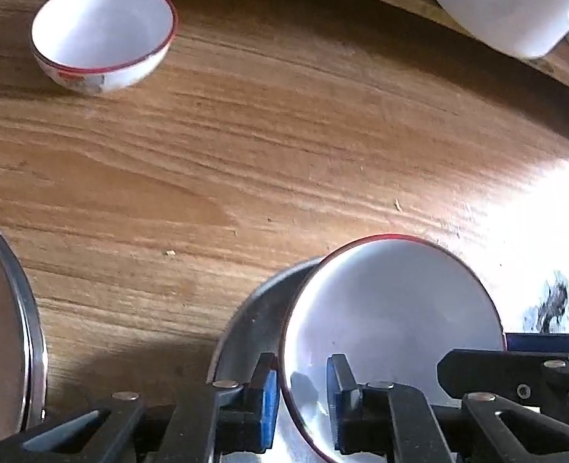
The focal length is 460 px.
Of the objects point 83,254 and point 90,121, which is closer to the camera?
point 83,254

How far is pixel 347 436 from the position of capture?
0.101m

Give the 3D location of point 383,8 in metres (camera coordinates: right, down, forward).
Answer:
(0.084, -0.194, 0.366)

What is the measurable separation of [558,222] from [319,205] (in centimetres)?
20.1

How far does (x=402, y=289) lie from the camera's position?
16.7 cm

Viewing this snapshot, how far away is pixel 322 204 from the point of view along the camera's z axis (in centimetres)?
26.3

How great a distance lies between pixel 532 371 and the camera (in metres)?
0.130

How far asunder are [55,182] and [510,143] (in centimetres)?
32.5

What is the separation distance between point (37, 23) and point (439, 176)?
10.72 inches

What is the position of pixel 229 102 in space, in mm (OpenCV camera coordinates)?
(-34, -79, 277)

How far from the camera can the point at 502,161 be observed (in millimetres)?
327

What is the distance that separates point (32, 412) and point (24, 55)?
0.221 metres

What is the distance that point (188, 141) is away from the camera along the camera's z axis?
257 mm

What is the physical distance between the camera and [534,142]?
351 millimetres

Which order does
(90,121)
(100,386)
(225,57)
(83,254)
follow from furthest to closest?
(225,57), (90,121), (83,254), (100,386)

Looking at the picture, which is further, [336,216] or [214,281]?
[336,216]

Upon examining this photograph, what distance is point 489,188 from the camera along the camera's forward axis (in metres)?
0.309
